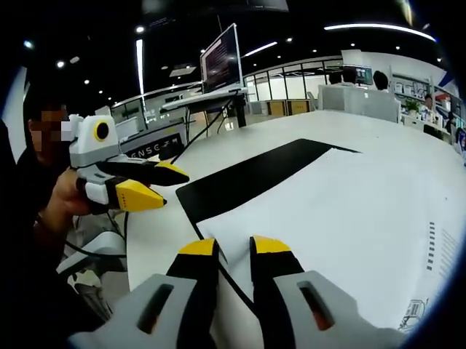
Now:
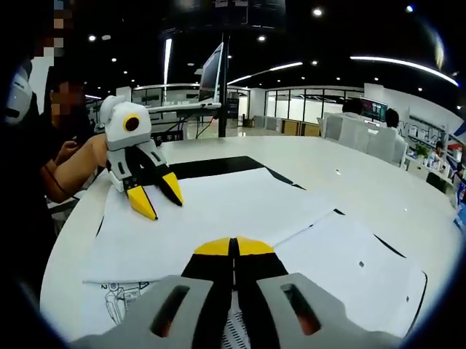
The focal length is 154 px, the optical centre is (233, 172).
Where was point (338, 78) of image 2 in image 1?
[314, 51]
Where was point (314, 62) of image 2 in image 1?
[289, 39]
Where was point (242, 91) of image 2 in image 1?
hidden
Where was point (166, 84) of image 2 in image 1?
[143, 94]
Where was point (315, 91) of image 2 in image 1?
[293, 67]
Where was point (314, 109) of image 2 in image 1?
[296, 85]
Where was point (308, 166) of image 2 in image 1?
[356, 138]
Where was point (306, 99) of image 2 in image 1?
[285, 77]
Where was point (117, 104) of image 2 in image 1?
moved
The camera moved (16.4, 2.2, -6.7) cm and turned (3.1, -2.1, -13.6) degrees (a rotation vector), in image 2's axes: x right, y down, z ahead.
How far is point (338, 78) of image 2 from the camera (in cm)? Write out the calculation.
Same point in image 1: (314, 51)
Lens distortion: too large to triangulate
Depth ≈ 350.2 cm
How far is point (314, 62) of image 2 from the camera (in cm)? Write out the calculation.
Same point in image 1: (289, 39)
Lens distortion: too large to triangulate
Depth ≈ 304.3 cm
